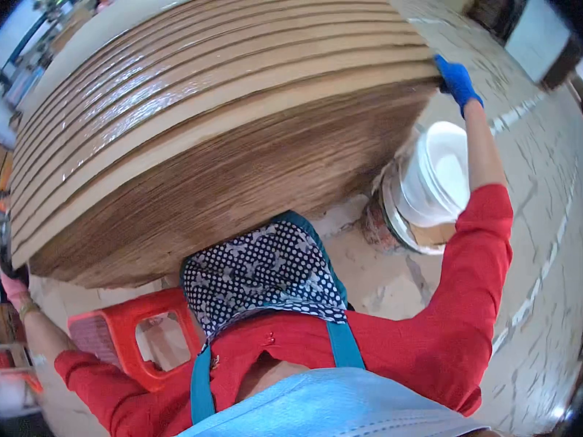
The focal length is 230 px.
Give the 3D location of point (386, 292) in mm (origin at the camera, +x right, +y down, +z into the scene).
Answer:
(390, 297, 821)

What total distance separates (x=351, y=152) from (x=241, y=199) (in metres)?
0.28

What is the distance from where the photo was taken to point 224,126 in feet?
0.93

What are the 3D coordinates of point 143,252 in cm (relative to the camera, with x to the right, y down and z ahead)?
(-37.6, 8.7, 47.6)

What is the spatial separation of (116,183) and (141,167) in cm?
4.8

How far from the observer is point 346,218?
89.6cm

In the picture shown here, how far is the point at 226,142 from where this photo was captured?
0.30 metres

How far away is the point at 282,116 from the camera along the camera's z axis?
0.30m

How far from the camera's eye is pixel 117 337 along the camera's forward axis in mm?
383

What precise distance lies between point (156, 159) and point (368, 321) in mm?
360

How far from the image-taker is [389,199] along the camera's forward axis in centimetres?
56.8

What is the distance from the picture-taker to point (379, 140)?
0.52 meters

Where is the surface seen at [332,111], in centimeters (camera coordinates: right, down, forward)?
(6.9, -17.7, 33.8)

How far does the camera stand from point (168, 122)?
264mm

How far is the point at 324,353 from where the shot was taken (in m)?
0.20

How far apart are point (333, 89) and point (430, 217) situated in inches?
13.87
